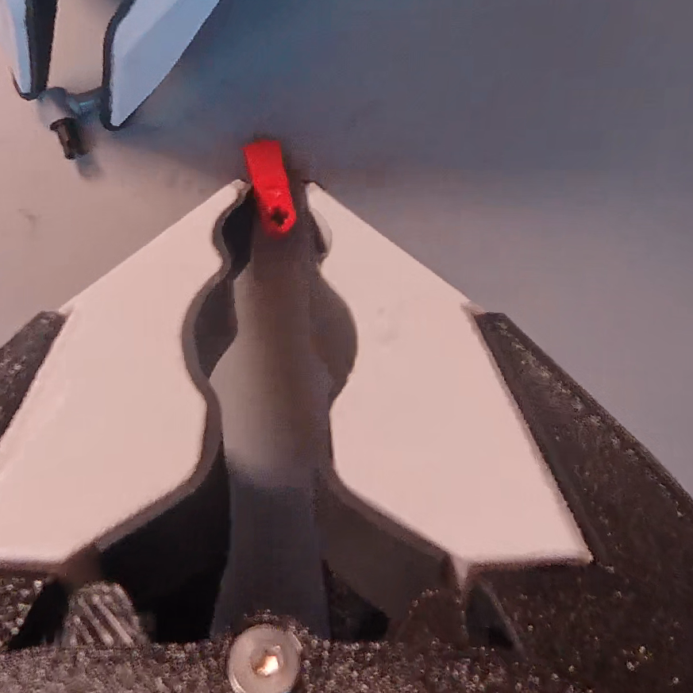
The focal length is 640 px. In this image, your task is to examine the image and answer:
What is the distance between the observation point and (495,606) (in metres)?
0.067

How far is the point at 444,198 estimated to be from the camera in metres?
0.160

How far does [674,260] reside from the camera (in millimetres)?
171

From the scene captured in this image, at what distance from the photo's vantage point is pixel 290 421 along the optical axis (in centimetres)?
15.0

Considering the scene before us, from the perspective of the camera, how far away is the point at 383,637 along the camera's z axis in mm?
152

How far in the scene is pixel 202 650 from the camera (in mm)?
57

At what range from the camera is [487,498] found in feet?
0.246

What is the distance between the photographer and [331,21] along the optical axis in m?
0.156
